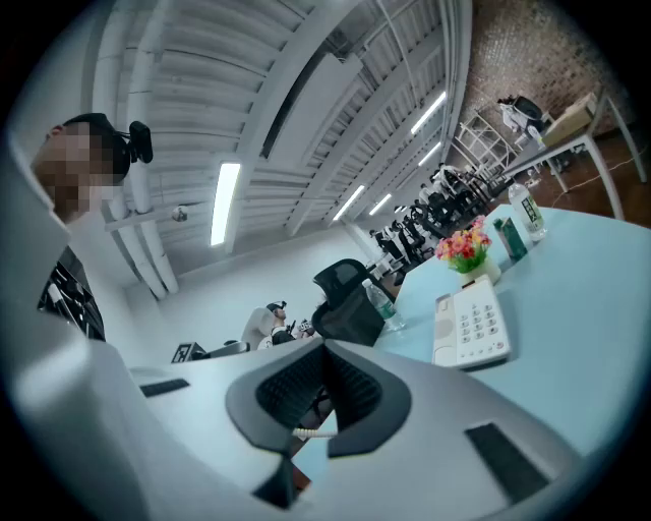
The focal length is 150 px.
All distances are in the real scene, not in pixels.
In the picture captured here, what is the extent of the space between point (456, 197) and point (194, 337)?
6227 mm

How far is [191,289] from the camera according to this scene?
2123 mm

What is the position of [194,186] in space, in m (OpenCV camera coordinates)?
(-1.738, -0.961, 1.555)

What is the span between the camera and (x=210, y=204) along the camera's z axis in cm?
195.4

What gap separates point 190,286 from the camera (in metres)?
2.135

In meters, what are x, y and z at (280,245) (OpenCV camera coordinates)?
(-1.093, -0.321, 3.573)

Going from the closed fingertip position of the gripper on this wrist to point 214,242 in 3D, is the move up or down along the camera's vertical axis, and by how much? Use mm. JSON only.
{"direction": "up", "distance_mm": 271}

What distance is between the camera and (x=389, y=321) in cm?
51.9

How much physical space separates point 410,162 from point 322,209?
3.165 meters

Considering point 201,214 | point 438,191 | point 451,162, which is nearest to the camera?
point 201,214

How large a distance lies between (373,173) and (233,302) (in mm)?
4511

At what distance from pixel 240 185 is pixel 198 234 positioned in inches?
52.47

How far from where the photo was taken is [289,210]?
3.444m

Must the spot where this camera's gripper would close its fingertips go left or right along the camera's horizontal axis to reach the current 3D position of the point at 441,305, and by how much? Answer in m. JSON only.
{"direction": "right", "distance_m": 0.313}

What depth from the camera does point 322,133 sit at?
1.763 m

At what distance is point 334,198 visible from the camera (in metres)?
4.139

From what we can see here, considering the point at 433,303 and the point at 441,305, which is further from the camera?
the point at 433,303

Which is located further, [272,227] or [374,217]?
[374,217]

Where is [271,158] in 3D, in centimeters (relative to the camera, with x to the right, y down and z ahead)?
(-67.7, -124.5, 163.6)

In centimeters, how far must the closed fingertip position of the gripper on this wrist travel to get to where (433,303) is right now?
55.3

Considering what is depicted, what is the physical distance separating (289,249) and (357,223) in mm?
2362

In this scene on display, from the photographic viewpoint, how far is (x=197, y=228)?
212.4 centimetres

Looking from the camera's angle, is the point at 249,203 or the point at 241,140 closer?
the point at 241,140

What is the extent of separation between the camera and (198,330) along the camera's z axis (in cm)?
187.7

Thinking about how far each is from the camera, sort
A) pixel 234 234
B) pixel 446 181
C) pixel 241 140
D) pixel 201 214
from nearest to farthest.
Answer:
pixel 241 140 → pixel 201 214 → pixel 234 234 → pixel 446 181

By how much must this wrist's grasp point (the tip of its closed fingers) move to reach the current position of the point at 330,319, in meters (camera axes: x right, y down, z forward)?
(0.023, 0.181, 0.471)

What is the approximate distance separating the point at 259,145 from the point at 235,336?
273.1 centimetres
